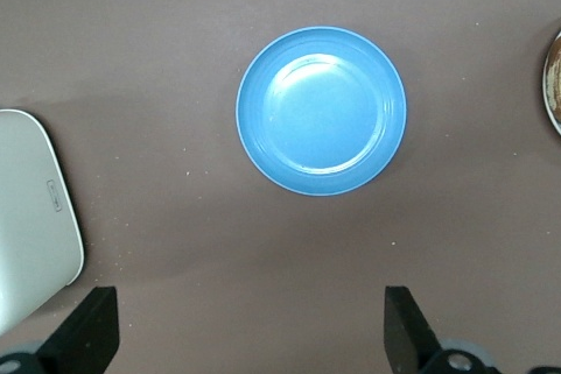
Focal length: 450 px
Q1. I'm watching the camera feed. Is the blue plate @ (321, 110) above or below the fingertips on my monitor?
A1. In the image, the blue plate @ (321, 110) is above the fingertips.

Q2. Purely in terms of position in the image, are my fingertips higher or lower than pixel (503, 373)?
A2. In the image, the fingertips appear higher than pixel (503, 373).

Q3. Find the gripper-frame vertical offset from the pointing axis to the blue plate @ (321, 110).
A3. The up/down offset of the blue plate from the tool axis, in the gripper frame, is 0.047 m up.

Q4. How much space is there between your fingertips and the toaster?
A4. The straight-line distance between the gripper tips and the toaster is 0.367 m.

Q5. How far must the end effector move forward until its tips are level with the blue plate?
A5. Depth-wise, along the approach, the blue plate lies in front of the fingers by 0.383 m.

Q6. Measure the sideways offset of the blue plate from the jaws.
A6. The horizontal offset in the image from the tool tip to the blue plate is 0.057 m right.

